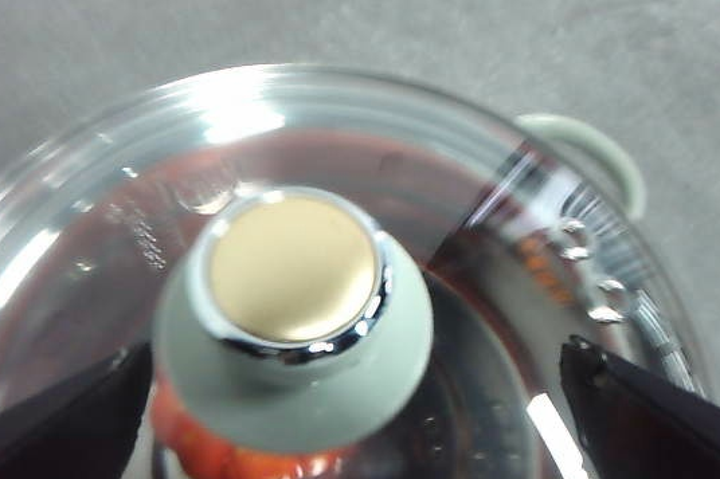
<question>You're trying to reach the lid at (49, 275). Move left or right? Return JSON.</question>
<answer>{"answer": "left"}</answer>
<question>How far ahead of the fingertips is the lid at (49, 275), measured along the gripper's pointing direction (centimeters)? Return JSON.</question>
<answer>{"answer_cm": 8.3}</answer>
